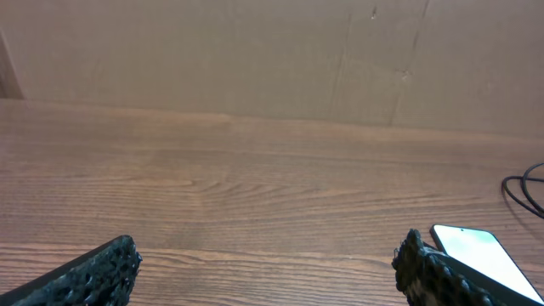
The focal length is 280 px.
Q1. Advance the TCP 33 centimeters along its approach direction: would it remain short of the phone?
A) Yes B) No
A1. B)

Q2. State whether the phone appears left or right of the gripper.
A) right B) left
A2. A)

